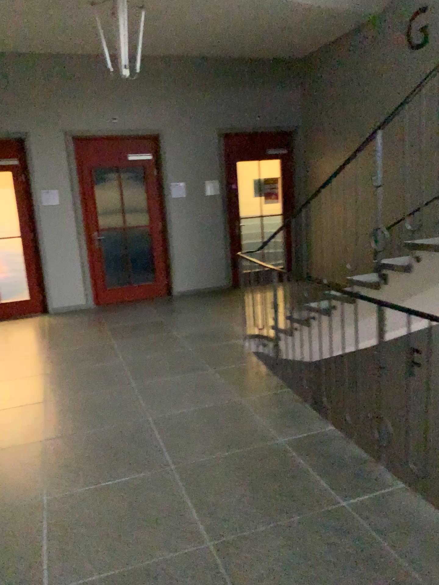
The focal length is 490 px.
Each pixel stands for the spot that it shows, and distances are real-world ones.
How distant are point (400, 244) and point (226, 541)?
2183 mm

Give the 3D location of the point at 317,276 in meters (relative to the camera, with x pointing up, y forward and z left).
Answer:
(0.08, 4.22, -0.86)

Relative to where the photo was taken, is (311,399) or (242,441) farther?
(311,399)

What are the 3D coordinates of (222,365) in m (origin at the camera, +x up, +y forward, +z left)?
(-0.71, 4.33, -0.03)

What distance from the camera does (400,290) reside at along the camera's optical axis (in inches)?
133

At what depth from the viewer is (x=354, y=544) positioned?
2078 millimetres

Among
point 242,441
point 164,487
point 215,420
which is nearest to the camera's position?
point 164,487

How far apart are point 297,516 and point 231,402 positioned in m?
1.34

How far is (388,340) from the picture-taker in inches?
99.5

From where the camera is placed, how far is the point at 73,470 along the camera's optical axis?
278 centimetres

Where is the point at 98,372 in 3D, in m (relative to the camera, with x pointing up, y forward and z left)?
(-0.77, 4.34, 1.07)

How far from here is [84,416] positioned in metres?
3.48

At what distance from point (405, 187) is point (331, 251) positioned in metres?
0.90

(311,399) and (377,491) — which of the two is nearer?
(377,491)

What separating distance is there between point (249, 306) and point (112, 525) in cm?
258

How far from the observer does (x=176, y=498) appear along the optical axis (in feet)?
8.08

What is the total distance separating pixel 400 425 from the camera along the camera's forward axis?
98.1 inches

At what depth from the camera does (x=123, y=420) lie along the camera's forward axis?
336 cm

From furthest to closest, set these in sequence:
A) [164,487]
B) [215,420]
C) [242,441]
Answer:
[215,420] → [242,441] → [164,487]

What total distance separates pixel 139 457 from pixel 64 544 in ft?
2.43

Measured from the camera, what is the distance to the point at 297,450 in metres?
2.85

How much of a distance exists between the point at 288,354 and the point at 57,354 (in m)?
2.33

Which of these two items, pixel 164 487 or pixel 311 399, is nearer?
pixel 164 487
